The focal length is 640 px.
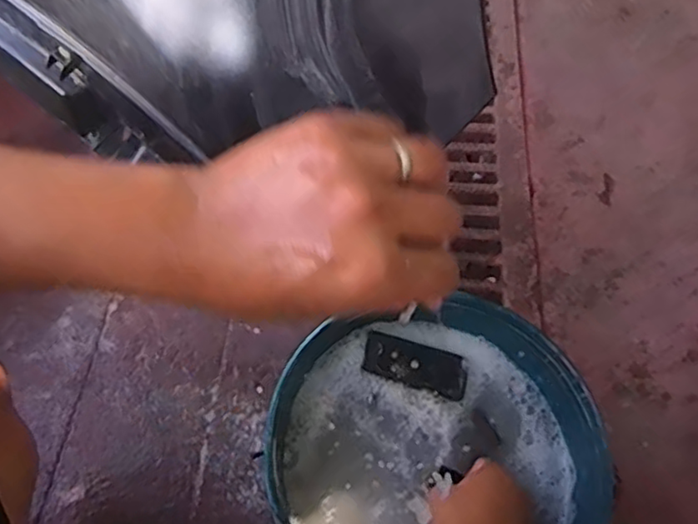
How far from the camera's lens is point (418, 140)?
291 millimetres

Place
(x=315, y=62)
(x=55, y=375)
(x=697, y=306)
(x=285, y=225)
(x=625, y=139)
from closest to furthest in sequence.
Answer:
1. (x=285, y=225)
2. (x=315, y=62)
3. (x=55, y=375)
4. (x=697, y=306)
5. (x=625, y=139)

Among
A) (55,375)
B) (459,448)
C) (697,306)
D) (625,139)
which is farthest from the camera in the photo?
(625,139)

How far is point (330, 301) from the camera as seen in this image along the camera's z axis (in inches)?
10.55

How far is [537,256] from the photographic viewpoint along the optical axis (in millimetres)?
1068

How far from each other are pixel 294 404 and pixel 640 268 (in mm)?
693

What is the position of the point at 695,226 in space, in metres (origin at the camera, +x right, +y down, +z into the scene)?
(0.591, -0.061, 1.128)

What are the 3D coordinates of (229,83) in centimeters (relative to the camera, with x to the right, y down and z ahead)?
(-6.6, -9.9, 35.0)

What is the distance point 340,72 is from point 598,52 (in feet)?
3.890

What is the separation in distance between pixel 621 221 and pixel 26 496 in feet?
3.220

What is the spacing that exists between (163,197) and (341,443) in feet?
1.383

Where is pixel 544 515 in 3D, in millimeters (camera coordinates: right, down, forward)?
(186, 241, 619)

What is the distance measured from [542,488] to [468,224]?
571mm

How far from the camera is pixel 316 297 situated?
268 millimetres

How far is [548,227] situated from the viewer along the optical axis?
1099 millimetres

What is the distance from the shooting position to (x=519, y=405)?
66.8cm

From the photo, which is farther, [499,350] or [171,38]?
[499,350]

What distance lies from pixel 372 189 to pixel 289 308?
2.46 inches

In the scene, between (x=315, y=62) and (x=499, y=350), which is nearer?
(x=315, y=62)

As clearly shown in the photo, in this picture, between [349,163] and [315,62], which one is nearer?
[349,163]

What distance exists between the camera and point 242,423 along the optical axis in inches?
35.68

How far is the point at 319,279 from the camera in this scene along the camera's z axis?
264mm

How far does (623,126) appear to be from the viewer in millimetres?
1242
